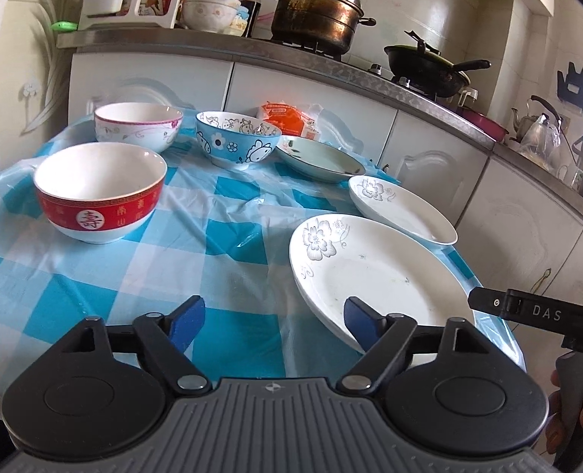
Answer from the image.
depth to the large white flower plate near (378, 272) - 260 mm
the red bowl near (99, 190) camera depth - 205 mm
more remote of the blue cartoon bowl near (239, 140) and the pink-trimmed white bowl near (139, 124) - the blue cartoon bowl
